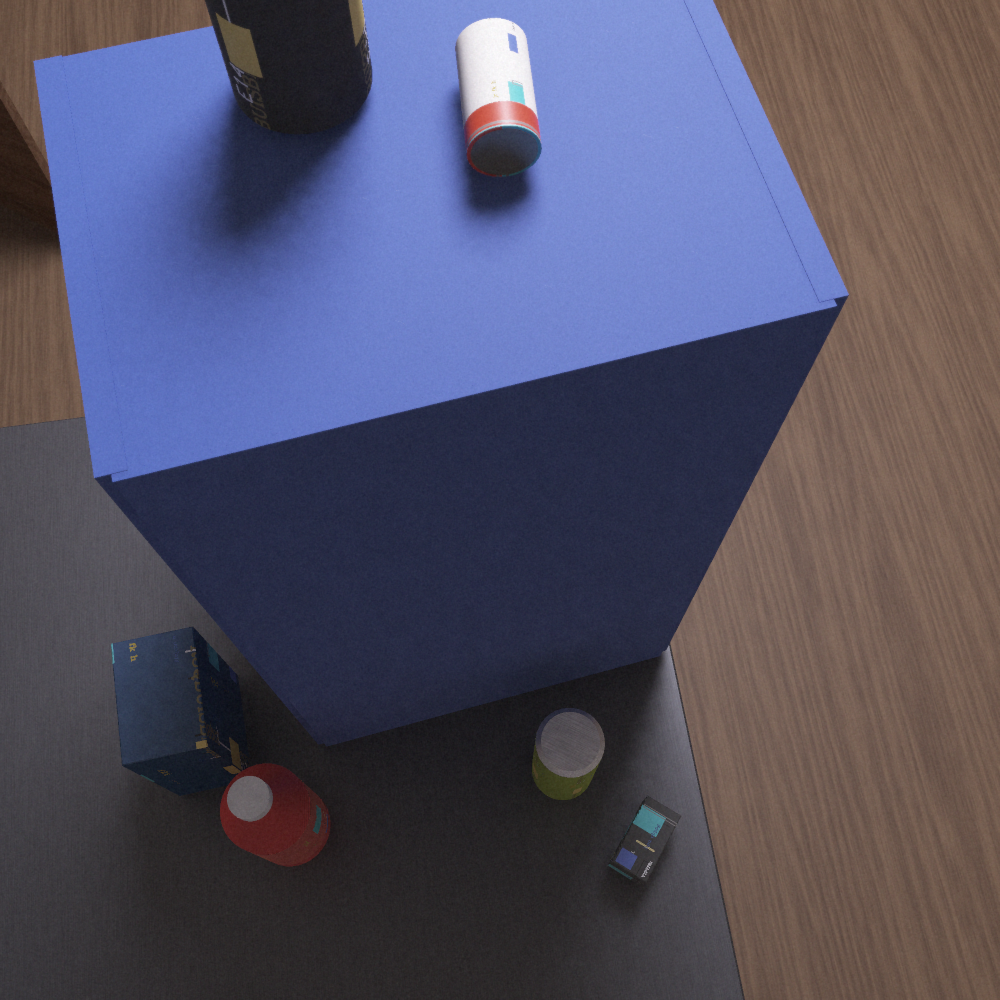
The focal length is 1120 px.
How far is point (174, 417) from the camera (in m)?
0.456
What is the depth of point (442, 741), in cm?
98.4
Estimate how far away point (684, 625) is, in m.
1.654
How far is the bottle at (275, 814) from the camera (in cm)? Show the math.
Physical span ≈ 6.2 cm
Opposite edges: (256, 854), (295, 776)
Span in the image = √((295 - 256)² + (854 - 776)²) = 87 px
Distance from the camera = focal length × physical span / span in the image = 1120 × 6.2 / 87 = 79.8 cm
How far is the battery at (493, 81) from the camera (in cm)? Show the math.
Physical span ≈ 6.9 cm
Opposite edges: (485, 19), (507, 175)
Span in the image = √((507 - 485)² + (175 - 19)²) = 158 px
Distance from the camera = focal length × physical span / span in the image = 1120 × 6.9 / 158 = 48.9 cm
